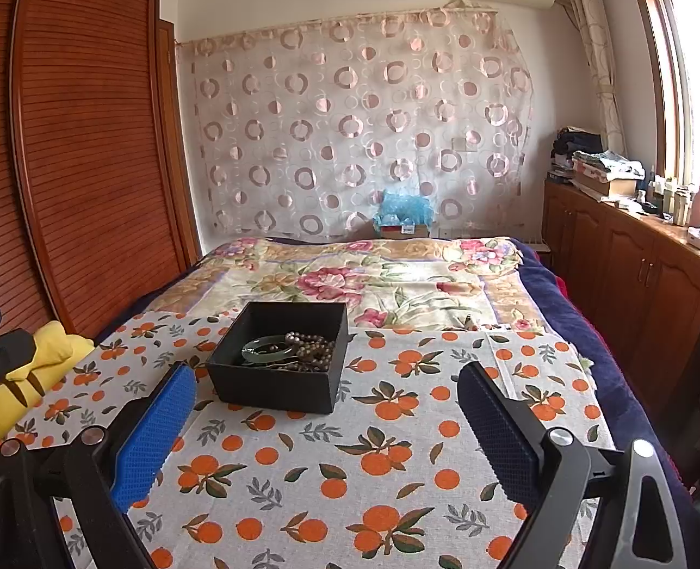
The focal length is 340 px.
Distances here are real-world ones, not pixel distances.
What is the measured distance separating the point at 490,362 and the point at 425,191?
6.171ft

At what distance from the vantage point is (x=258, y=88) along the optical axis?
1868mm

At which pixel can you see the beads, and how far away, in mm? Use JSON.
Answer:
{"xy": [313, 343], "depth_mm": 387}

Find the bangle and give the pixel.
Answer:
(266, 347)

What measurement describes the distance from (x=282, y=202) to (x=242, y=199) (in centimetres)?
30.0

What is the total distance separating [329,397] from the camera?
30.4cm

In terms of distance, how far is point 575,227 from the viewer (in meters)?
1.58

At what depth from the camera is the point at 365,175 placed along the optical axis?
2083 millimetres

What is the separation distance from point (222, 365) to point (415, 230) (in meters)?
1.79

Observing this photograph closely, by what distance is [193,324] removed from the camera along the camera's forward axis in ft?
1.56

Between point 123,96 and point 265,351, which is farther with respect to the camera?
point 123,96

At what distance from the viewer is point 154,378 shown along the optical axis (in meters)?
0.36

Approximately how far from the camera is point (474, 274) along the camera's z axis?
1.22 metres

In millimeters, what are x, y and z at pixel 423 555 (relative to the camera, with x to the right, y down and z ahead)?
(57, 195, 178)

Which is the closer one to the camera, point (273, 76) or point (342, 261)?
point (342, 261)

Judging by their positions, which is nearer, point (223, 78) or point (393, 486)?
point (393, 486)

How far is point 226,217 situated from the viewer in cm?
228.8

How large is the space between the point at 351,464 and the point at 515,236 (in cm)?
217.6

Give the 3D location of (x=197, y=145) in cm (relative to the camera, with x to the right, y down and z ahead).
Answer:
(-107.5, -99.1, 206.6)
